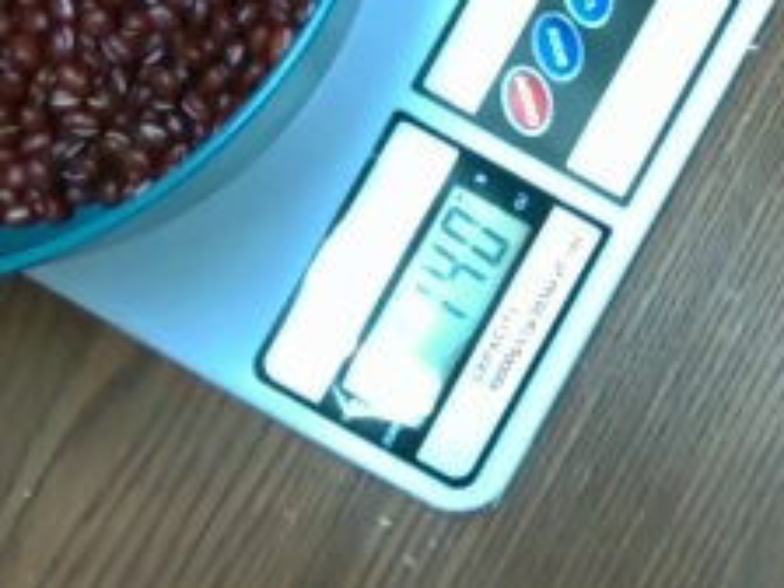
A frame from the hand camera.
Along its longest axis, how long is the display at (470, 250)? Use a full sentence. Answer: The longest measurement of the display at (470, 250) is around 2.2 in.
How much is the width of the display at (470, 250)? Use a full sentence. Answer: The real width of the display at (470, 250) is roughly 0.8 in.
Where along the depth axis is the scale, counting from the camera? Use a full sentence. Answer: The range from the camera to the scale is 10.0 in.
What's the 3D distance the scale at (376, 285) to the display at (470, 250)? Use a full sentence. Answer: The scale at (376, 285) and the display at (470, 250) sit about 0.9 in from each other.
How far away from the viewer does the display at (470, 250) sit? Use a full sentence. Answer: From where the picture was taken, the display at (470, 250) is about 10.1 in away.
